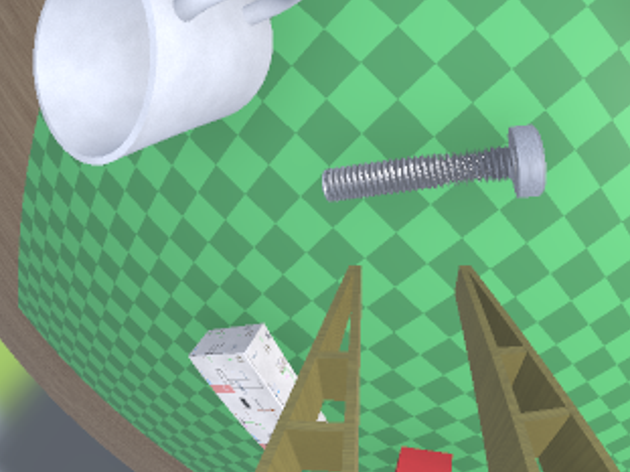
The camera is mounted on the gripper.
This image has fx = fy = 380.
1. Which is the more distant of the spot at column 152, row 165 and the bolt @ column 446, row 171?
The spot at column 152, row 165 lies farther out.
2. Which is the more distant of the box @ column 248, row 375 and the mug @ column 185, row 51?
The box lies farther out.
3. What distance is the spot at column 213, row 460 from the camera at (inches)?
Somewhere near 16.2 in.
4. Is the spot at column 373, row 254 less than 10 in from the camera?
Yes.
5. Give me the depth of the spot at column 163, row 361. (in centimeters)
32.6 cm or so.
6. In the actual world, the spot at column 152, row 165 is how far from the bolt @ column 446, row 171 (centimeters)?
About 17.6 cm, straight-line.
